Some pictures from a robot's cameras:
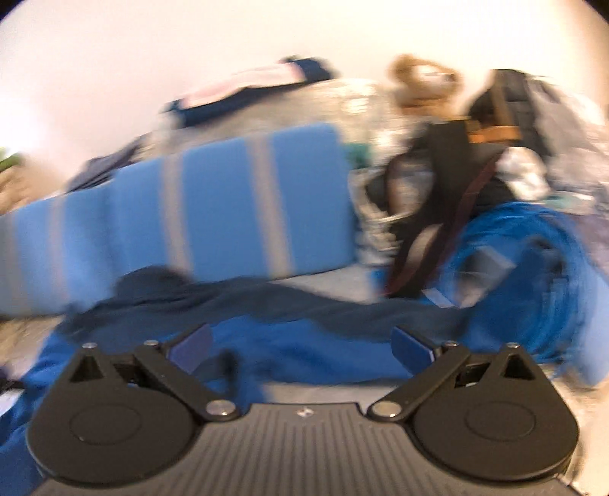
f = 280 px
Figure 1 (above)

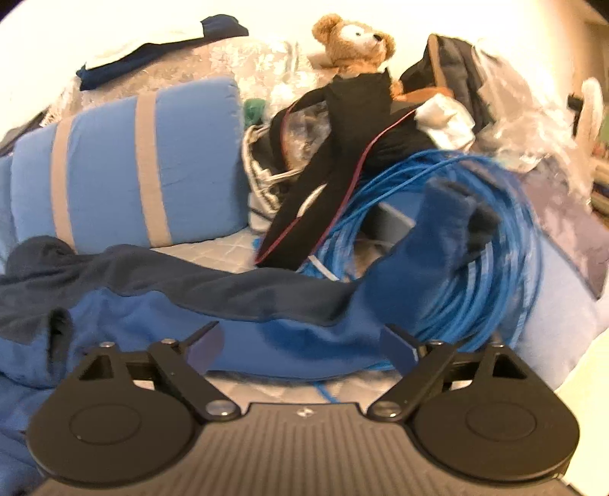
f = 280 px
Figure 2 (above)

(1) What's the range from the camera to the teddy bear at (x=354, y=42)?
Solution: 0.594 m.
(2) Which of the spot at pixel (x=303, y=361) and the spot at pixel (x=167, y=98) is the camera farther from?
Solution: The spot at pixel (x=167, y=98).
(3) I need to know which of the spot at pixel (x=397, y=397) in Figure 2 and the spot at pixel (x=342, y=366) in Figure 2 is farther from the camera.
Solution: The spot at pixel (x=342, y=366) in Figure 2.
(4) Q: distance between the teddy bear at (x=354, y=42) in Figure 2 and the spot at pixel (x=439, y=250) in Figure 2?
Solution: 0.701 m.
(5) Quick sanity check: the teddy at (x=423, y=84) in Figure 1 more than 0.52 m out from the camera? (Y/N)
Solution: Y.
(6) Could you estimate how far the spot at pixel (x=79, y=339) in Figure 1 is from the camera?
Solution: 0.423 m.
